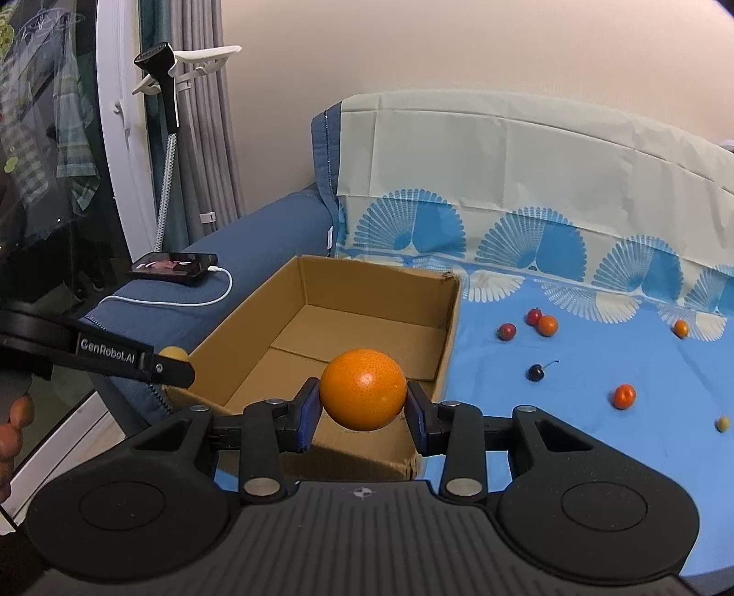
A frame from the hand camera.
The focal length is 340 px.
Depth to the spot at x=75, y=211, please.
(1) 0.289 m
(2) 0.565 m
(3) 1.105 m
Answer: 3
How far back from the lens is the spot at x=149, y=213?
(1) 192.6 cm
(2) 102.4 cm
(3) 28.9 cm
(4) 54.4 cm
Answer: 2
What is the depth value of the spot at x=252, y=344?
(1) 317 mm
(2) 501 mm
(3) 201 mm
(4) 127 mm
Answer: 2
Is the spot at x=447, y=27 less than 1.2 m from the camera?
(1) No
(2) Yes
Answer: 2
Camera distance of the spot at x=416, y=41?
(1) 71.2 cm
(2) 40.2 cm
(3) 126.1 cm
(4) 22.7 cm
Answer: 1
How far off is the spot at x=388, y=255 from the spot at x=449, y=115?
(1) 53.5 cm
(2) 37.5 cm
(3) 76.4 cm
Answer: 2
